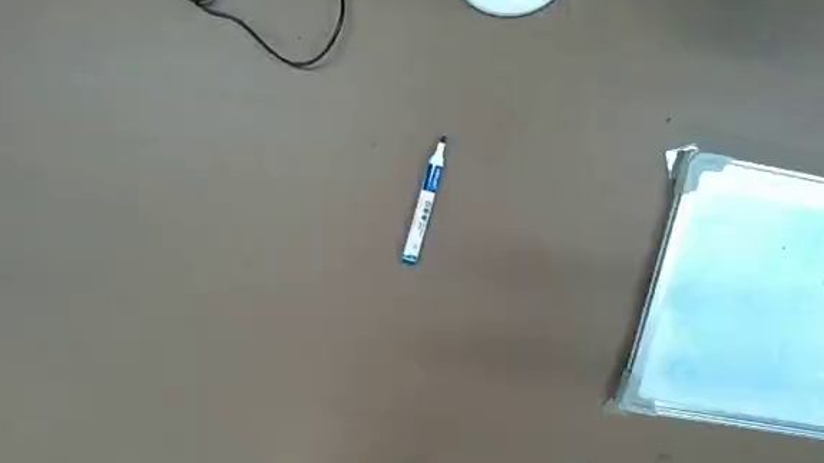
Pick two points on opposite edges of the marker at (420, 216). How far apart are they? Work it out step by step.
Actual size ≈ 13.5 cm
Opposite edges: (408, 263), (442, 138)
Apparent size = sqrt((442 - 408)^2 + (263 - 138)^2) = 130 px
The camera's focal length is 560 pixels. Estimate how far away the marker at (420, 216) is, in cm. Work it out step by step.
Distance = focal length * actual size / apparent size = 560 * 13.5 / 130 = 58.2 cm
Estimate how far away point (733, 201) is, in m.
0.591
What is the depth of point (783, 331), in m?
0.630
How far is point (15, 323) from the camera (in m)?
0.603
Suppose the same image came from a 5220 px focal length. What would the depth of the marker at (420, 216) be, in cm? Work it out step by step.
Distance = focal length * actual size / apparent size = 5220 * 13.5 / 130 = 542.1 cm
